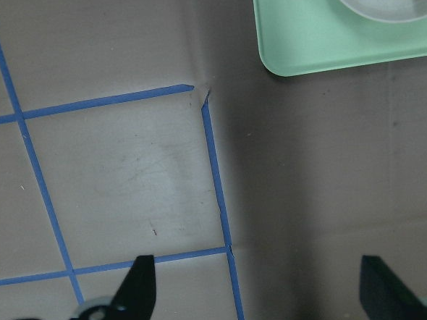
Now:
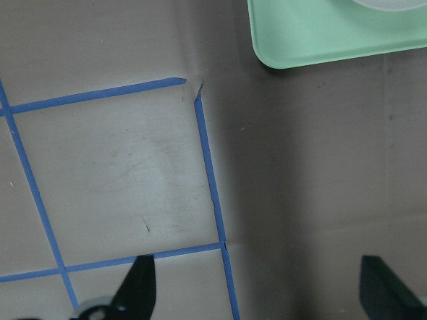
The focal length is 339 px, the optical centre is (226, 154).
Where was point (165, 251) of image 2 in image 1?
[171, 255]
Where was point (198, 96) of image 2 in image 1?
[205, 103]
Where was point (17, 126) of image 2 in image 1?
[29, 131]
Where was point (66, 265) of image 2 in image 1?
[74, 267]
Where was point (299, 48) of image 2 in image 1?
[305, 56]
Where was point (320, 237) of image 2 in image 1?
[324, 242]
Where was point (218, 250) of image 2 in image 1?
[224, 253]
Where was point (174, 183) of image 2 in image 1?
[181, 187]
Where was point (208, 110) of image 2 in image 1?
[215, 116]
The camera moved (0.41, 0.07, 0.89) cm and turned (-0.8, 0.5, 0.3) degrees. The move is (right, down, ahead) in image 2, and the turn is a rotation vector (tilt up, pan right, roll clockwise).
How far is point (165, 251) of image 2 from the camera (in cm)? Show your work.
In image 1: (171, 255)
Lens distortion: small
Without the rotation = (171, 255) rotated by (0.8, -0.5, -0.3) degrees = (169, 250)
Parallax in x = 169 - 165 = 4 px, too small to triangulate
Depth by eye ~ 49.2 cm
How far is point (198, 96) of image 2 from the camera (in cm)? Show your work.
In image 1: (205, 103)
Lens distortion: small
Without the rotation = (205, 103) rotated by (0.8, -0.5, -0.3) degrees = (202, 98)
Parallax in x = 202 - 198 = 4 px, too small to triangulate
Depth by eye ~ 42.7 cm
